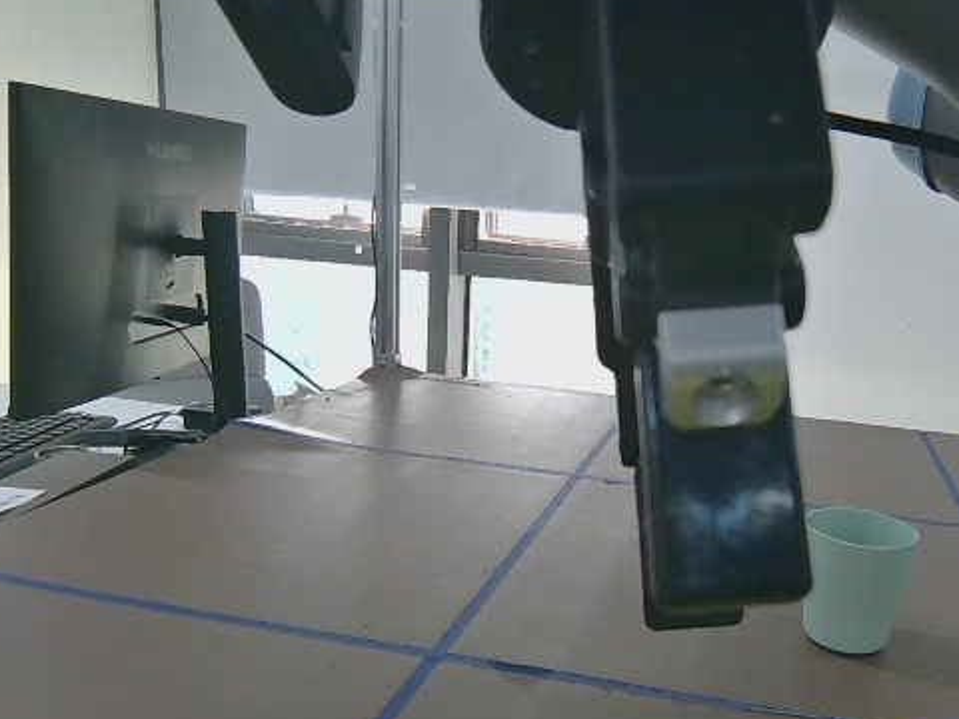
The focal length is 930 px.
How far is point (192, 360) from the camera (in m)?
1.181
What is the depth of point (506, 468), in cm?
98.0
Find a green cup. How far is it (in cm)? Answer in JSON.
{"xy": [858, 548], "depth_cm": 60.6}
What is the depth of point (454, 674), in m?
0.574
